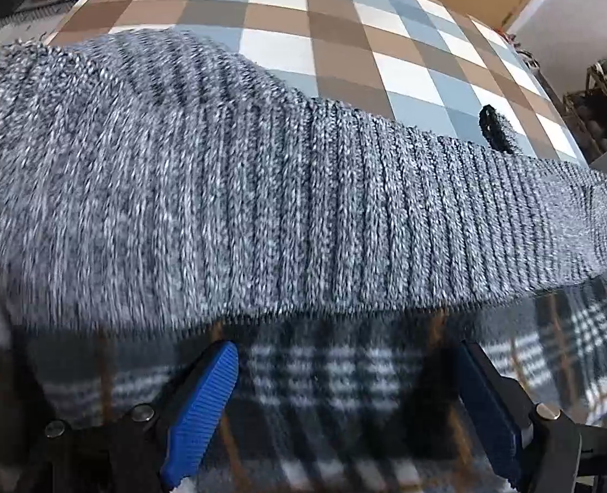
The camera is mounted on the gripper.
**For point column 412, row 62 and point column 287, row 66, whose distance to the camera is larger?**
Point column 412, row 62

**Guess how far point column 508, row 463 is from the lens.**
2.3 in

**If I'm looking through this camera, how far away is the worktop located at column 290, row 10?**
11.4 in

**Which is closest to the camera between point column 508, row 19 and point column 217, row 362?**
Point column 217, row 362

